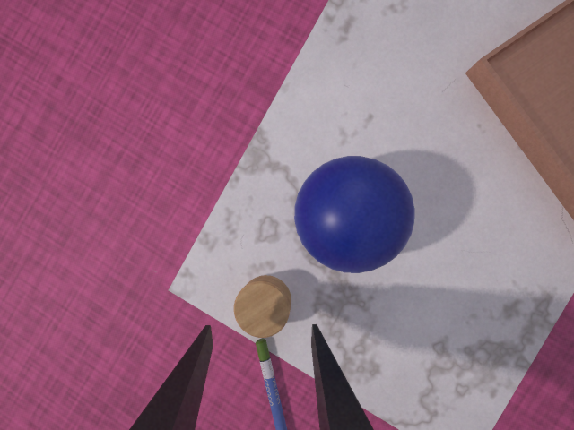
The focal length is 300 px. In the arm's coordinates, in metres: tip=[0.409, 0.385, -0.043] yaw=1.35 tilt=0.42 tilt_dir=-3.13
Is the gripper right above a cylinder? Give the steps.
Cylinder: at (263, 306)
Spot straight below the gripper: (269, 317)
Gap right in the image ≈ -0.003 m
Gap up in the image ≈ 0.006 m
Image right, in the arm's axes = (cos(yaw), sin(yaw)) = (cos(1.35), sin(1.35)) = (0.219, 0.976)
Image up, in the arm's axes = (-sin(yaw), cos(yaw)) = (-0.976, 0.219)
Move = gap right × image right + gap up × image up = -0.003 × (0.219, 0.976) + 0.006 × (-0.976, 0.219) = (-0.007, -0.002) m
Goal = tip + move = (0.409, 0.385) + (-0.007, -0.002) = (0.402, 0.383) m
Distance to move = √((-0.007)² + (-0.002)²) = 0.007 m
Lined up (within 0.02 m)? 0.007 < 0.02, so yes
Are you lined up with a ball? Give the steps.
Ball: at (354, 214)
Spot straight below the gripper: (269, 317)
Gap right in the image ≈ 0.046 m
Gap up in the image ≈ 0.063 m
Image right, in the arm's axes = (cos(yaw), sin(yaw)) = (cos(1.35), sin(1.35)) = (0.219, 0.976)
Image up, in the arm's axes = (-sin(yaw), cos(yaw)) = (-0.976, 0.219)
Move = gap right × image right + gap up × image up = 0.046 × (0.219, 0.976) + 0.063 × (-0.976, 0.219) = (-0.051, 0.059) m
Goal = tip + move = (0.409, 0.385) + (-0.051, 0.059) = (0.358, 0.444) m
Distance to move = √((-0.051)² + 0.059²) = 0.078 m
Lined up (within 0.02 m)? 0.078 ≥ 0.02, so no
